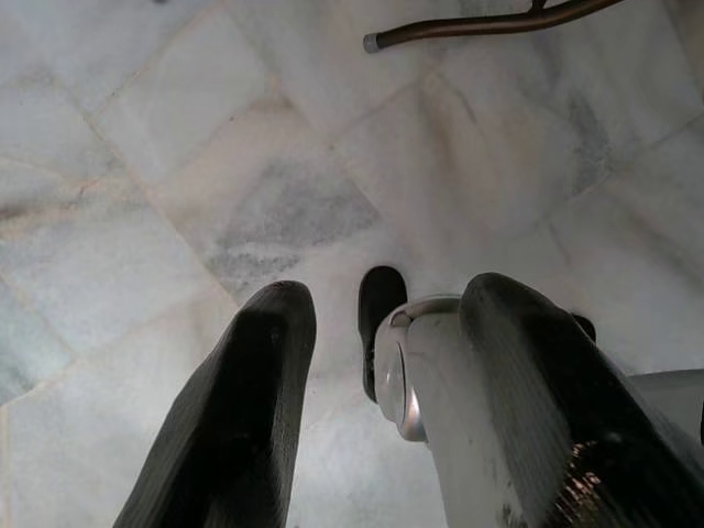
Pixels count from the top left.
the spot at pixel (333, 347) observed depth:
26.5 inches
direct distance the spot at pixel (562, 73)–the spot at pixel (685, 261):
13.8 inches
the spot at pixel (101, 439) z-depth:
26.2 inches
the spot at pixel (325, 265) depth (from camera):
26.5 inches
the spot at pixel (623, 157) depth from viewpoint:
27.4 inches
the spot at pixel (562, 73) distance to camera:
27.4 inches
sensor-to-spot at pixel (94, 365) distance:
26.2 inches
